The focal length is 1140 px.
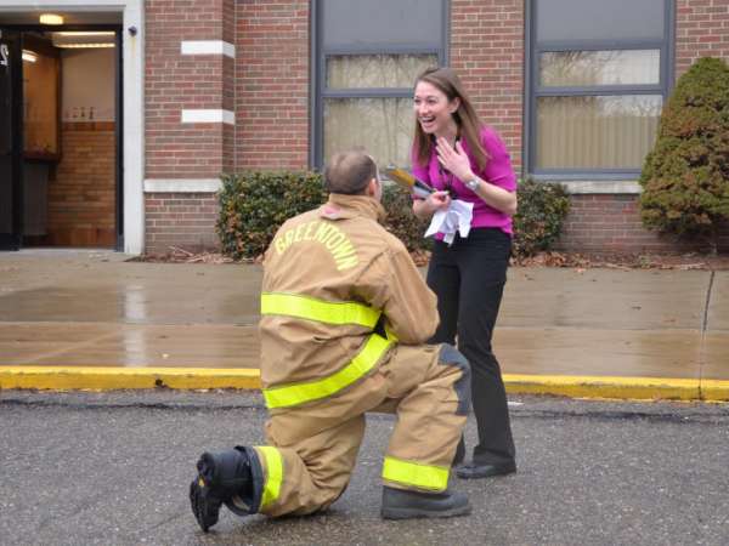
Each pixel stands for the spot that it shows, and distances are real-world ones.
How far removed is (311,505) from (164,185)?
9.93m

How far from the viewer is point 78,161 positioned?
16.9 metres

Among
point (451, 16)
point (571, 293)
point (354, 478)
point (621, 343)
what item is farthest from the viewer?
point (451, 16)

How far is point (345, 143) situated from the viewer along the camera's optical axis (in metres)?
14.0

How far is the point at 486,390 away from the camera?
4.80 m

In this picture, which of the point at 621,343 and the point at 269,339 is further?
the point at 621,343

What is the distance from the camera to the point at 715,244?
12516 millimetres

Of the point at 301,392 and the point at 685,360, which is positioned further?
the point at 685,360

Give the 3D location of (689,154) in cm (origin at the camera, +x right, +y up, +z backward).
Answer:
(339, 124, -1194)

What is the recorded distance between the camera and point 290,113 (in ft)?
45.5

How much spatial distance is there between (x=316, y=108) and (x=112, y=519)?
33.6 ft

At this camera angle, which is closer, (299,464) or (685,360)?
(299,464)

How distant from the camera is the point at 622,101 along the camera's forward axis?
525 inches

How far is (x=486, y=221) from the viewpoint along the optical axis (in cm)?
482

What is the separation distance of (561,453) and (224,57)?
367 inches

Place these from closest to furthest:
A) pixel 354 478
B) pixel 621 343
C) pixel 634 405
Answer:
1. pixel 354 478
2. pixel 634 405
3. pixel 621 343

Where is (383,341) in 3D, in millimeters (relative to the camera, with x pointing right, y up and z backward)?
(68, -247, -4121)

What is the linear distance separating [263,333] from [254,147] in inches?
395

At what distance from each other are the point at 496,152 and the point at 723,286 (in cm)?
637

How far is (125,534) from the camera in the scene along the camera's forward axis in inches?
158

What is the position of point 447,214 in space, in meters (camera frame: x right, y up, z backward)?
(0.34, 0.24, -4.71)

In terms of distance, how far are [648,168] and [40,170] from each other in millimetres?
8534

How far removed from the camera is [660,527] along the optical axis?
4.07m
